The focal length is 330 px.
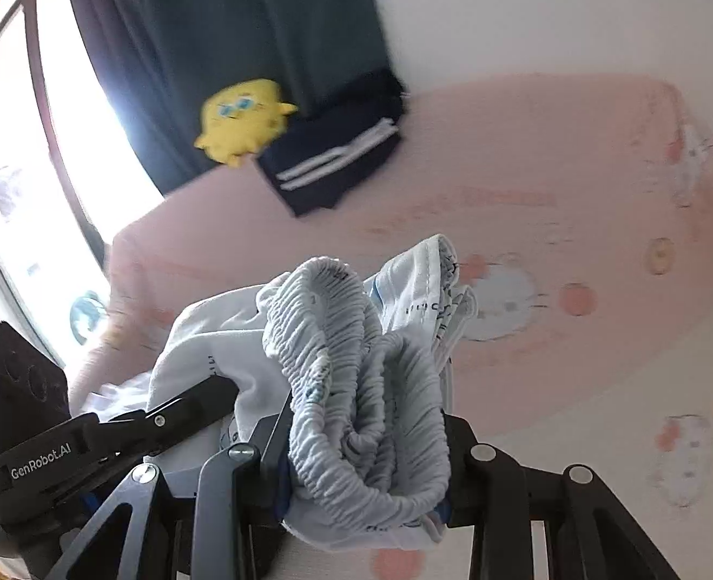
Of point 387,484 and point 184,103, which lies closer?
point 387,484

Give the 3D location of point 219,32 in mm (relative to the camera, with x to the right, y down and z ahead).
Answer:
(-267, -500, 460)

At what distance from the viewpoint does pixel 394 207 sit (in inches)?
20.88

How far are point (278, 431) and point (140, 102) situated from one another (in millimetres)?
761

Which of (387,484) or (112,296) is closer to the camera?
(387,484)

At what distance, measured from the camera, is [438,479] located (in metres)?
0.07

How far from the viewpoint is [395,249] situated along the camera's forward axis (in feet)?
1.78

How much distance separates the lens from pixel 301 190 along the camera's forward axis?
0.54 m

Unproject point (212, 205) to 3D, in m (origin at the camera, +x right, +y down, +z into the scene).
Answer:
(-0.276, -0.161, 0.581)

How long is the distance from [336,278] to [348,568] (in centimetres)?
37.6

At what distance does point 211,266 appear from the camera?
61.1 cm

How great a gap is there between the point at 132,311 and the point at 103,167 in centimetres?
44.8

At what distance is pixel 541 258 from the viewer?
19.57 inches

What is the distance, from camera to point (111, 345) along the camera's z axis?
495 mm

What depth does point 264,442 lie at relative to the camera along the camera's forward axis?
0.274 feet

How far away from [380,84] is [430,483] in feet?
1.83

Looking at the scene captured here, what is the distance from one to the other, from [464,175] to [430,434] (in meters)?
0.50

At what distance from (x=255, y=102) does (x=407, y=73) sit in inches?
11.11

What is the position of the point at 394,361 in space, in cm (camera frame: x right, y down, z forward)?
(1.2, 2.3, 10.5)

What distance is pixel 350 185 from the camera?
0.52 metres

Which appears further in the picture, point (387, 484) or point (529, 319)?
point (529, 319)
